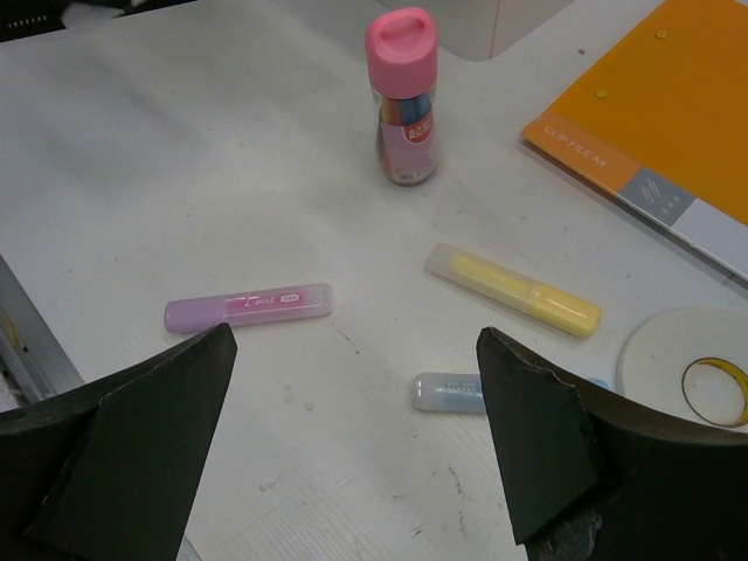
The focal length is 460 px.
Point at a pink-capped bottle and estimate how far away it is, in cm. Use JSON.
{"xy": [401, 37], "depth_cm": 25.2}
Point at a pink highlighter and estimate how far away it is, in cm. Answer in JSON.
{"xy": [295, 303], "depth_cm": 32.0}
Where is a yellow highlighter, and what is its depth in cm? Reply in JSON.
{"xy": [554, 306], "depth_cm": 29.5}
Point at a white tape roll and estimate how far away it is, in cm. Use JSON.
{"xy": [684, 361], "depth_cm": 28.1}
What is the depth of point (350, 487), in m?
0.279
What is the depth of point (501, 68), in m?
0.402
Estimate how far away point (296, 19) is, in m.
0.457
